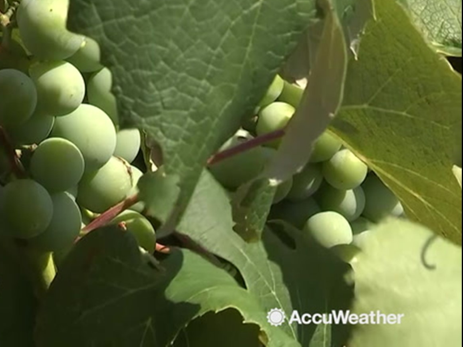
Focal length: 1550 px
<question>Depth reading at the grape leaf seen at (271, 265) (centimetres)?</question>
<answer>46.5 centimeters</answer>
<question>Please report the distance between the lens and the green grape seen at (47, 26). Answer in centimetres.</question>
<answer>45.4 centimeters</answer>
